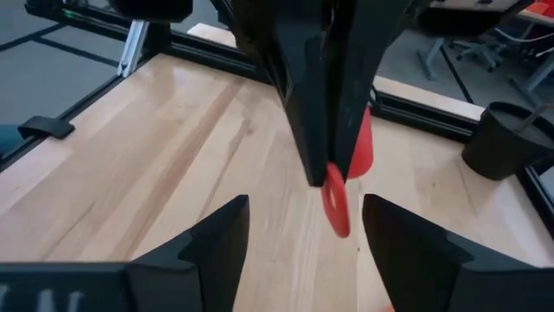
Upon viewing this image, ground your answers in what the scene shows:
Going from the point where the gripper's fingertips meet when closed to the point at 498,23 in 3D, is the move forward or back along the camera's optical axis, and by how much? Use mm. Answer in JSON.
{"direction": "forward", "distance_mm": 22}

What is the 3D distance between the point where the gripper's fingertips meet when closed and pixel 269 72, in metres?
0.061

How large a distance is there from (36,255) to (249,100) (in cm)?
35.5

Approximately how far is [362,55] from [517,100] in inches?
142.18

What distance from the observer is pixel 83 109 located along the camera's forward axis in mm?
407

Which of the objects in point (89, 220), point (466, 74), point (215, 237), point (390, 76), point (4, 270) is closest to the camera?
point (4, 270)

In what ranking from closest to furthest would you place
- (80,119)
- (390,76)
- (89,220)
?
1. (89,220)
2. (80,119)
3. (390,76)

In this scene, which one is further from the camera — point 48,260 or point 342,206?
point 48,260

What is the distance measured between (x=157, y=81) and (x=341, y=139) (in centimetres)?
47.2

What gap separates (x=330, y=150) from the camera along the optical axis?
10.0 cm

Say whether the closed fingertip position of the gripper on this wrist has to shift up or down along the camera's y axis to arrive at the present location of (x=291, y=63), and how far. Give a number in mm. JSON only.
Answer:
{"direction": "up", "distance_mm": 51}

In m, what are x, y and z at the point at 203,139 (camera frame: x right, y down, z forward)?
(-0.109, -0.027, 0.411)

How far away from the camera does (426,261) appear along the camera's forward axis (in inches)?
2.63

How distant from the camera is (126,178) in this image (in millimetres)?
340

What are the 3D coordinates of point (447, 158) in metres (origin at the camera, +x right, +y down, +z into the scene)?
(0.305, 0.000, 0.501)

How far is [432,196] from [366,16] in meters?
0.403

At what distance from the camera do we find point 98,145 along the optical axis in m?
0.367

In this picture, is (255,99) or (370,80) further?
(255,99)

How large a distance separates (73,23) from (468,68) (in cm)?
370.9

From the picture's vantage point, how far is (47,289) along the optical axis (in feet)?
0.118

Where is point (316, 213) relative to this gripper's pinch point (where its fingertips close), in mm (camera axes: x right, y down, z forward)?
(38, 52, 249)

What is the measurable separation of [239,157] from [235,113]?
0.100 m

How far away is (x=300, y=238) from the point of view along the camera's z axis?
1.081 feet

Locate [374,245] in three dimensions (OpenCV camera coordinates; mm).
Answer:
(33, 30, 94)

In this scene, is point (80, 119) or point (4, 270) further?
point (80, 119)

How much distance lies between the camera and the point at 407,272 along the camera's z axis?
0.076 metres

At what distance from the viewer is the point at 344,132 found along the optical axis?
0.098 m
